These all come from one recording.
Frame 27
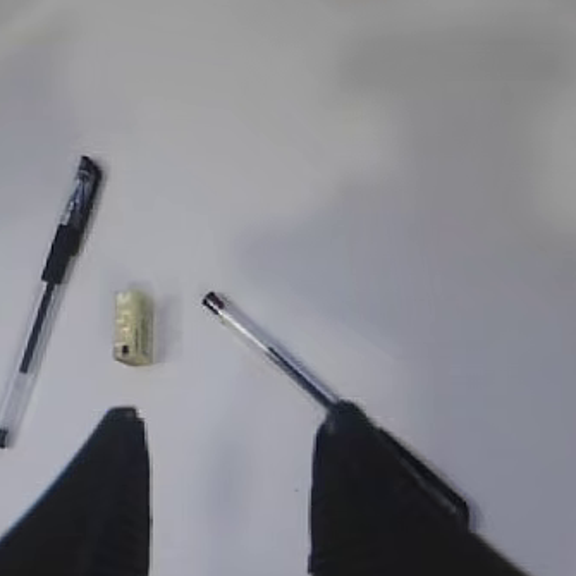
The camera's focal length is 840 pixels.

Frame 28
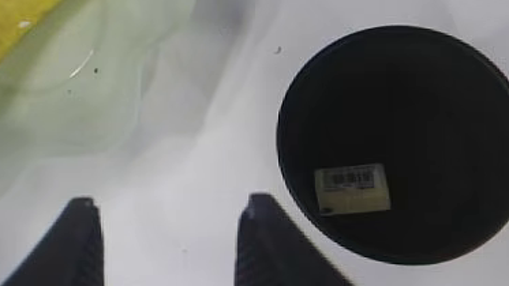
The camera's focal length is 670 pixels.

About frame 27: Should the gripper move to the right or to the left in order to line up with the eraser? Left
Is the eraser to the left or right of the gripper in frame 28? Right
